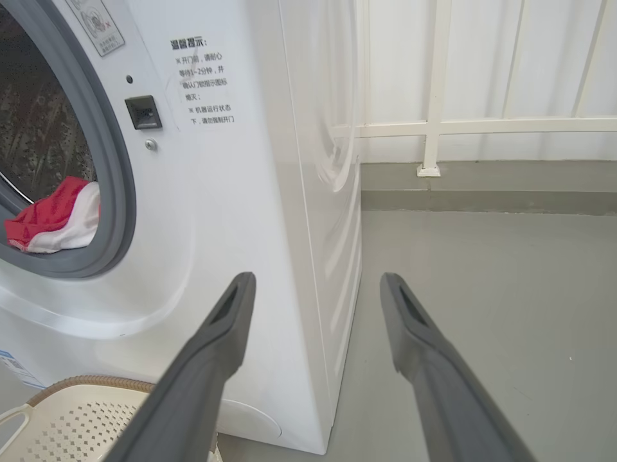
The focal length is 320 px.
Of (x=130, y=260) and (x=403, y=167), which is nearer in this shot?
(x=130, y=260)

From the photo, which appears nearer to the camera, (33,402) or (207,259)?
(207,259)

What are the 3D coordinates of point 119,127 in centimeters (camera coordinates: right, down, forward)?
(-14.3, -7.9, 24.3)

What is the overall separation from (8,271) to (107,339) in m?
0.161

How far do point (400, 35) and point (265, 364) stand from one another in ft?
3.494

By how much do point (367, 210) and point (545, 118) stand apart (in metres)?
0.609

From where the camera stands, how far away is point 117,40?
209mm

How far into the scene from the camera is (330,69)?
35.4 centimetres

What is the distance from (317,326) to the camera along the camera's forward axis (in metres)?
0.329

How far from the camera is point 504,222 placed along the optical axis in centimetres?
94.9

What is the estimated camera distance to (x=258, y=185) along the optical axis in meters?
0.216

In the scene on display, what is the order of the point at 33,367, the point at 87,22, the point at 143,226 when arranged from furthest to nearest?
the point at 33,367 > the point at 143,226 > the point at 87,22

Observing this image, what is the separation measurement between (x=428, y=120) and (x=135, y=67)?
3.323 feet

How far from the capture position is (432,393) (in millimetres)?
66

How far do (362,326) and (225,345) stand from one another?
0.607 meters

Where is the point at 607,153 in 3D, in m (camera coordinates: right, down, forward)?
(1.019, -0.266, 1.066)

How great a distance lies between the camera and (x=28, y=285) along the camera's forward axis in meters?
0.396

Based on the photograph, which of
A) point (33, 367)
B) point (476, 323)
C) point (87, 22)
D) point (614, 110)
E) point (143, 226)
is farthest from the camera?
point (614, 110)

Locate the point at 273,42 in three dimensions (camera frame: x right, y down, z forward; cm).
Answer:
(-2.1, -11.2, 19.6)

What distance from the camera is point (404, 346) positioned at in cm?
8.4

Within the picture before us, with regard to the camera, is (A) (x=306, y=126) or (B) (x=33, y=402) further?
(B) (x=33, y=402)

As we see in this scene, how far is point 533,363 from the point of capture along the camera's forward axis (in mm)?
531

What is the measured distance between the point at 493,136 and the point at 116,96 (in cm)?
122.9
